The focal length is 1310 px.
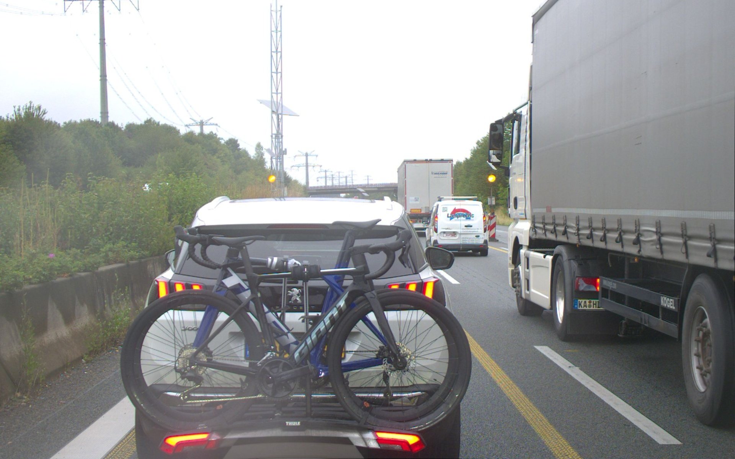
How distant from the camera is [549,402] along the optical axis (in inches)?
406

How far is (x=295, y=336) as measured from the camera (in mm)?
6745

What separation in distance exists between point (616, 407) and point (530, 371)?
232cm

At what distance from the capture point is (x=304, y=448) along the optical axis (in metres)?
6.04

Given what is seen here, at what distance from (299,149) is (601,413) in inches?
2330

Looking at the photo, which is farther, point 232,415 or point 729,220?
point 729,220

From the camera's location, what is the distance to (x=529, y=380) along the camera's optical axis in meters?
11.7

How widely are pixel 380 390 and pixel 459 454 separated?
79cm

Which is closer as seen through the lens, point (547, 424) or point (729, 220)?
point (729, 220)

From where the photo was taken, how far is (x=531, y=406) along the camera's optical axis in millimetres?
10089

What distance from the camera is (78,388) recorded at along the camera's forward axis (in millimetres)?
10933

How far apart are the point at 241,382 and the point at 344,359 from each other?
2.45 feet

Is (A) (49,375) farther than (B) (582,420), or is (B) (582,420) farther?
(A) (49,375)

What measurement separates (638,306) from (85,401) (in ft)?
16.9

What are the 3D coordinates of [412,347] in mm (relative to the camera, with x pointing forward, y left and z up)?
(6769, -244, -626)

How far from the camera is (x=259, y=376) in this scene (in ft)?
20.0

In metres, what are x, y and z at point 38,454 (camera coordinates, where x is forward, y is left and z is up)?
(8.18, 2.03, -1.43)

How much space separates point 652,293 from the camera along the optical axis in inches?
477

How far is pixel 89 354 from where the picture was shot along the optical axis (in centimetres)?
1249

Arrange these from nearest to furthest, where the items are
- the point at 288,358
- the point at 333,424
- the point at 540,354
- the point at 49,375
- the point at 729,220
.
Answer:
the point at 333,424 < the point at 288,358 < the point at 729,220 < the point at 49,375 < the point at 540,354

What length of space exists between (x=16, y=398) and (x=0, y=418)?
0.57 metres

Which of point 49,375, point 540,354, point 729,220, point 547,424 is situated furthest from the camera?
point 540,354

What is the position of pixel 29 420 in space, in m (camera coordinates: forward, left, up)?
(9.40, 2.40, -1.40)
